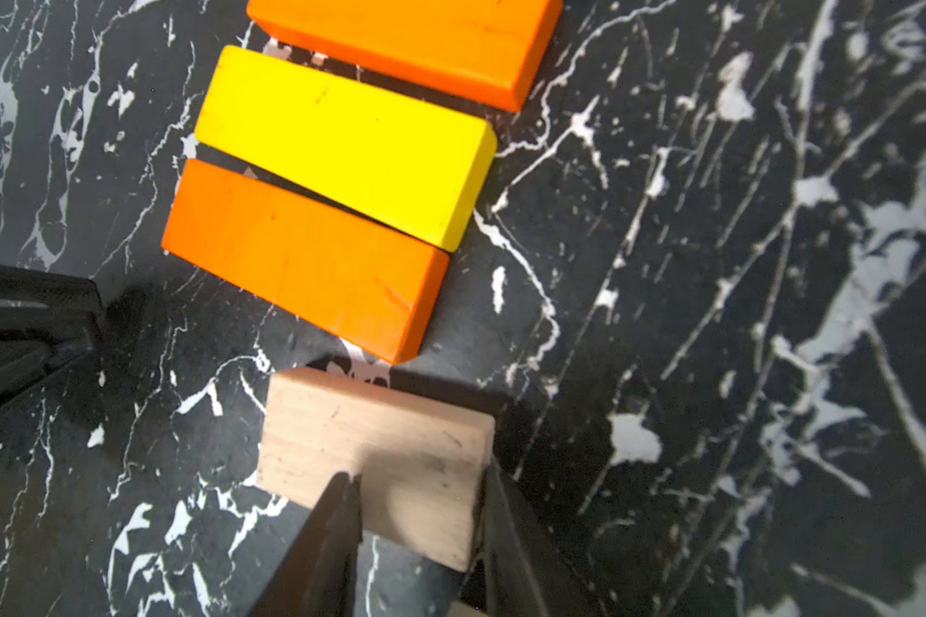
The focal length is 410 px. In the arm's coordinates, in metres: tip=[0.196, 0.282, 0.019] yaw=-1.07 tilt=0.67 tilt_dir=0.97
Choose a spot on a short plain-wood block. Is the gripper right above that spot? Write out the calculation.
Short plain-wood block: at (362, 432)
Going straight down, the gripper lands at: (426, 491)
Gap right in the image ≈ -0.012 m
Gap up in the image ≈ 0.013 m
Image right, in the arm's axes = (cos(yaw), sin(yaw)) = (cos(-1.07), sin(-1.07)) = (0.480, -0.877)
Image up, in the arm's axes = (-sin(yaw), cos(yaw)) = (0.877, 0.480)
Move = gap right × image right + gap up × image up = -0.012 × (0.480, -0.877) + 0.013 × (0.877, 0.480) = (0.006, 0.017) m
Target = tip + move = (0.196, 0.282) + (0.006, 0.017) = (0.202, 0.299) m
Distance to move = √(0.006² + 0.017²) = 0.018 m
Lined up (within 0.02 m)? 0.018 < 0.02, so yes
